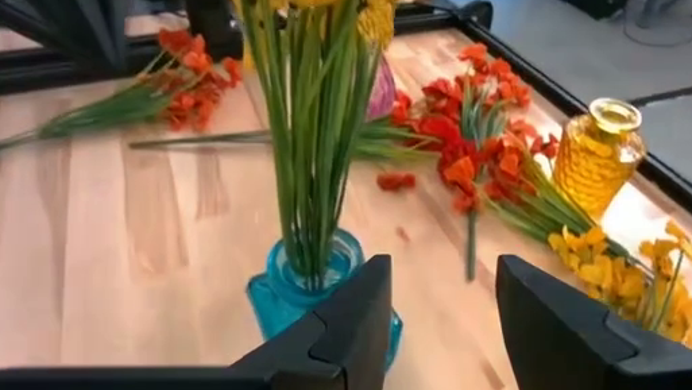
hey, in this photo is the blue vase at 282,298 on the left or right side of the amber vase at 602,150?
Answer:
Left
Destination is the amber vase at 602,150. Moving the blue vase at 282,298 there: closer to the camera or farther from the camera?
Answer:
Farther
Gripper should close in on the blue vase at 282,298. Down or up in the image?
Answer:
Down
